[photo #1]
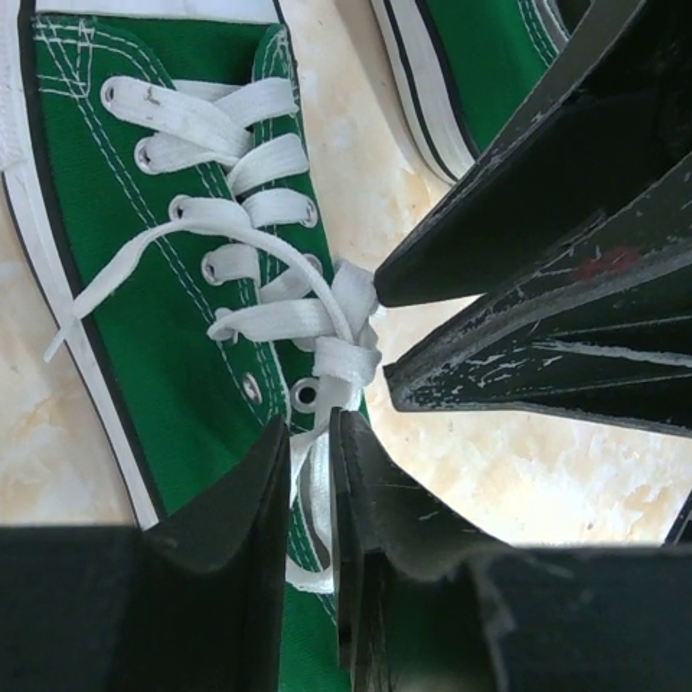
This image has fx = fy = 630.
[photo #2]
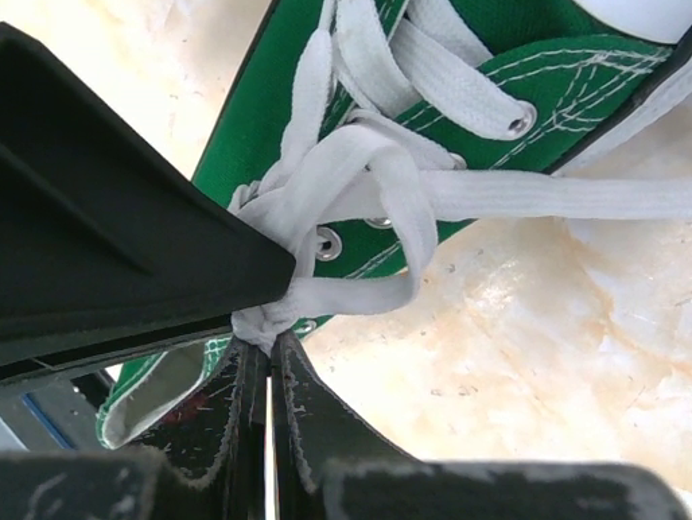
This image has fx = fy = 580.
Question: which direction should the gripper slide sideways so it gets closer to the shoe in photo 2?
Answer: right

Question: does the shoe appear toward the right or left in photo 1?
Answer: left

